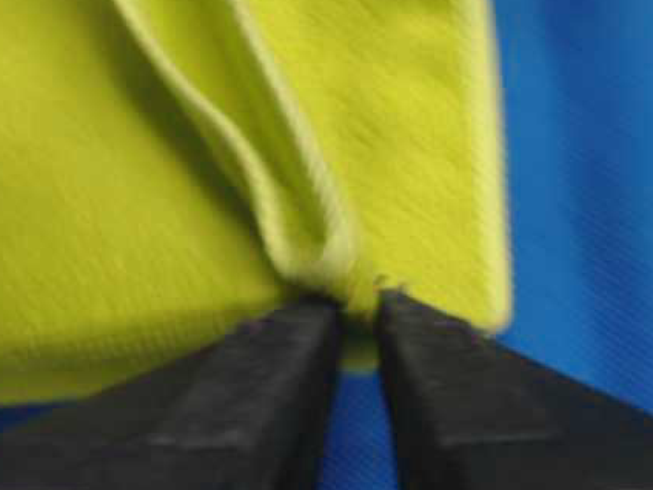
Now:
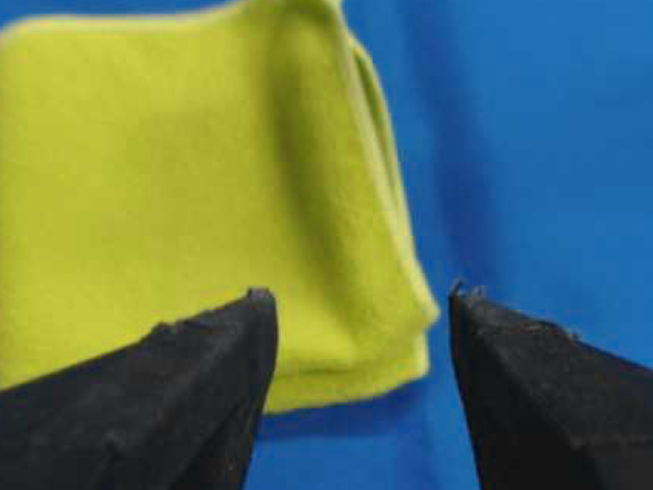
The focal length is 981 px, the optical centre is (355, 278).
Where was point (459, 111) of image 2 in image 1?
out of view
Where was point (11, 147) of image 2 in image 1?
out of view
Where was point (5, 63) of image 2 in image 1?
out of view
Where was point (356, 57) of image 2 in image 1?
out of view
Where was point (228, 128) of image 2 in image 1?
out of view
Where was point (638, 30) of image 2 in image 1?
out of view
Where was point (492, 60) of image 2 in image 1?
out of view
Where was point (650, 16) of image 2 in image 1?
out of view
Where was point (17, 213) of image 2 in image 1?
out of view
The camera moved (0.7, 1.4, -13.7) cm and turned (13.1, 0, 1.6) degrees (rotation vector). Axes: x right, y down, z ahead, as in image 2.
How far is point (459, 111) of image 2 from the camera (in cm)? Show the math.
Same point in image 1: out of view, so can't triangulate
Depth by eye ~ 33.5 cm
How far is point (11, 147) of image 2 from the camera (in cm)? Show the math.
Same point in image 1: out of view, so can't triangulate
Depth by eye ~ 32.6 cm
